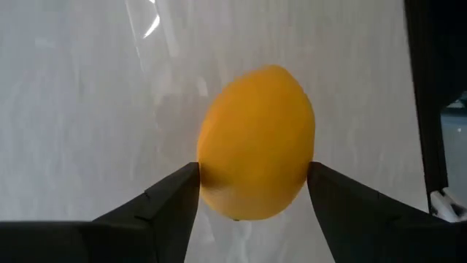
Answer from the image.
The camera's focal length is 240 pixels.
To aim at the lone lemon @ column 257, row 152, must I shift up or down in what my camera sees?
The gripper should go up.
I'd like the distance from the camera to the lone lemon @ column 257, row 152. In inches, please.
About 4.0 in from the camera.
